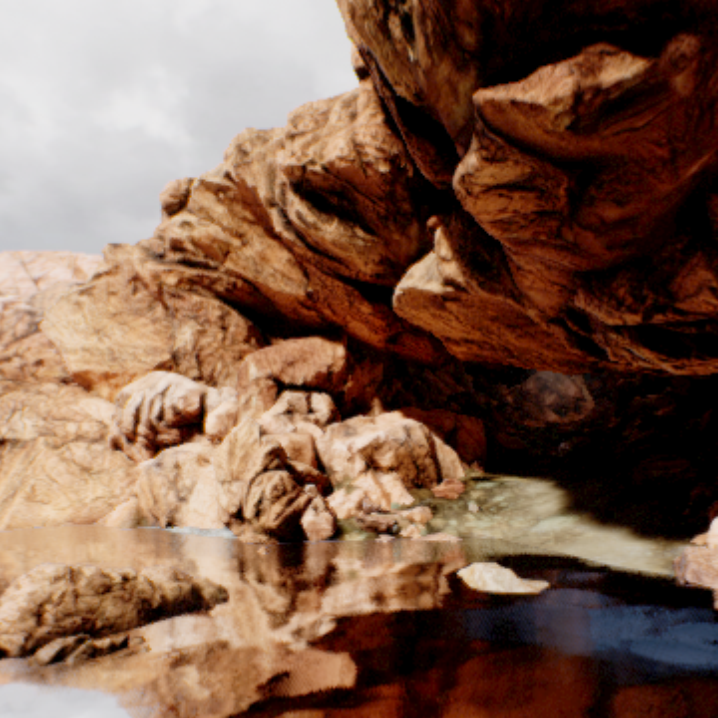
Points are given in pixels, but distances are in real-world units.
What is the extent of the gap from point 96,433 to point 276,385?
23022mm

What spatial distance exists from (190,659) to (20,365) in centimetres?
6612

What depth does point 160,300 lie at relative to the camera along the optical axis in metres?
67.1

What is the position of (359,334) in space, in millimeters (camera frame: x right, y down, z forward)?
(147, -1966, 59268)

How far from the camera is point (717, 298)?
92.7 feet

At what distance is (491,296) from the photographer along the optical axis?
1572 inches

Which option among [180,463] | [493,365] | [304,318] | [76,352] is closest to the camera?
[180,463]

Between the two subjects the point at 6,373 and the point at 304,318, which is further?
the point at 6,373

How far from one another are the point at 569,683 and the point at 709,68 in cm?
2003

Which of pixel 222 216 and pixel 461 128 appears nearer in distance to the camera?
pixel 461 128

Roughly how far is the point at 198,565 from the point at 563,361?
91.4 ft

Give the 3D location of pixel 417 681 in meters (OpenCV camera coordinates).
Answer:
(1.67, 9.24, 17.09)

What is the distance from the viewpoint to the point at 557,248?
102 ft

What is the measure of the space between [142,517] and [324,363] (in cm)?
2026

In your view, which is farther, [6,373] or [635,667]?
[6,373]

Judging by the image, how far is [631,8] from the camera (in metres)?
21.9

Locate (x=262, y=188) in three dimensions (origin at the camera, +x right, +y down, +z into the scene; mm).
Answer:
(-7535, -13024, 53347)

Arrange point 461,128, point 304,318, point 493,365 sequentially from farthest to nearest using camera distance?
1. point 304,318
2. point 493,365
3. point 461,128

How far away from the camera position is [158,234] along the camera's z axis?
67012 mm

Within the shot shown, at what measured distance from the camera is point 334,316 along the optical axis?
192 ft

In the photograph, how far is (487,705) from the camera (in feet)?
50.2

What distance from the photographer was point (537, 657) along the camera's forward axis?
18611 millimetres

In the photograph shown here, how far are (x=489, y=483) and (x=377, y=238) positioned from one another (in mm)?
20999
